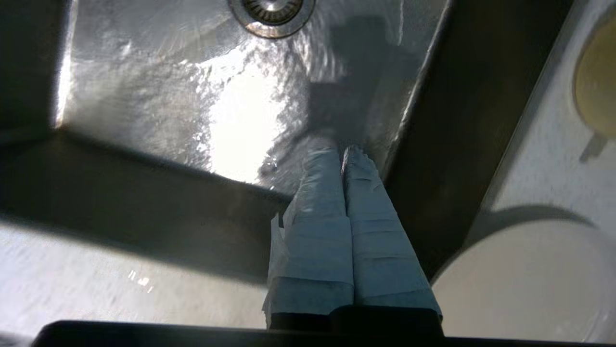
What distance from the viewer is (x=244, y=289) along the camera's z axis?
0.875 ft

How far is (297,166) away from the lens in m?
0.463

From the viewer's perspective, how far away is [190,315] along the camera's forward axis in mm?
269

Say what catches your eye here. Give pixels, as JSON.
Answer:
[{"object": "plate", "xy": [524, 280]}]

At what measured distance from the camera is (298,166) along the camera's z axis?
463mm
